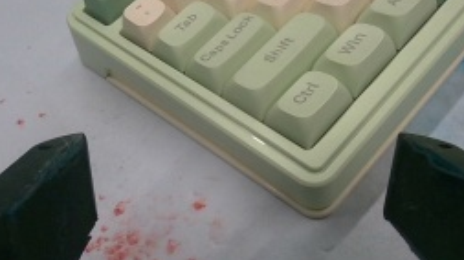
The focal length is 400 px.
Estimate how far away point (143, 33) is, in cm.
15.0
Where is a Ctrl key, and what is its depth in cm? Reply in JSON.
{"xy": [316, 101], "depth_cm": 11.7}
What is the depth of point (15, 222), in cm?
6.9
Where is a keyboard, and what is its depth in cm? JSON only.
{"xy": [288, 57], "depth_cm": 12.7}
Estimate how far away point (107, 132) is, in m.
0.175
